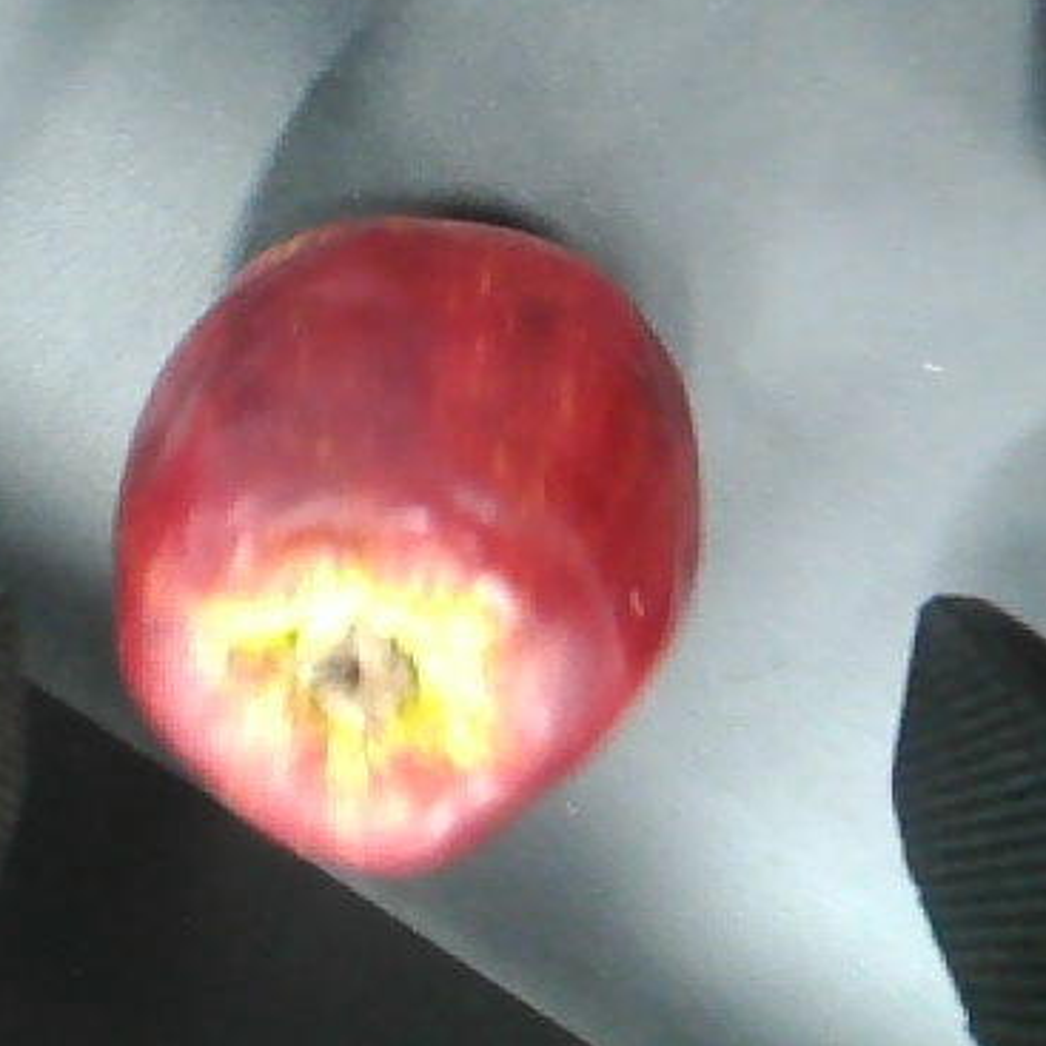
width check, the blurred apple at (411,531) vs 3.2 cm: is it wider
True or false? true
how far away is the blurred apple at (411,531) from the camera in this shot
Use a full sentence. The blurred apple at (411,531) is at a depth of 155 mm.
